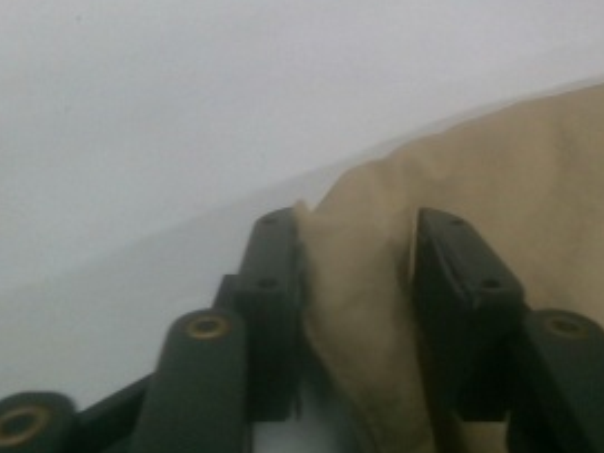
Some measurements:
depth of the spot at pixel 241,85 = 13.1 centimeters
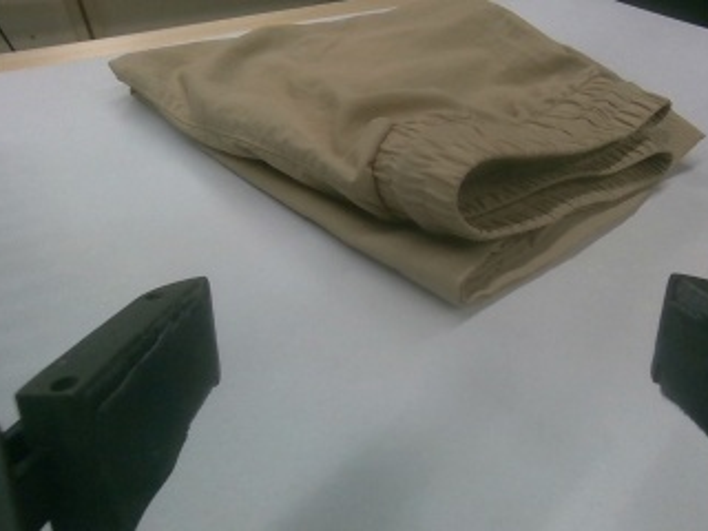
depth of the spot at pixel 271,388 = 16.4 centimeters
